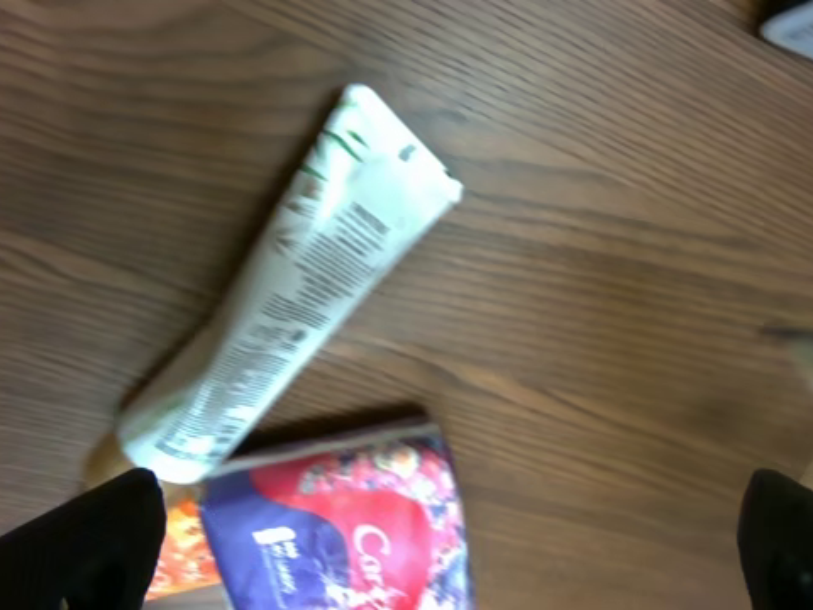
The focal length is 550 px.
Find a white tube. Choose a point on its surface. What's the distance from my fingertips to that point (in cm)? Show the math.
Where the fingertips would meet: pixel (435, 501), depth ≈ 9.5 cm
White tube: pixel (373, 192), depth ≈ 23.3 cm
Ahead = object depth - fingertip depth = 23.3 - 9.5 = 13.8 cm
Right of the fingertips ≈ -2.8 cm
Down from the fingertips ≈ -8.2 cm
Total distance = sqrt(ahead^2 + right^2 + down^2) = sqrt(13.8^2 + (-2.8)^2 + (-8.2)^2) = 16.3 cm
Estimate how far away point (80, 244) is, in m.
0.247
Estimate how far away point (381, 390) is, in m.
0.299
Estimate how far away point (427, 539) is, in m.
0.266
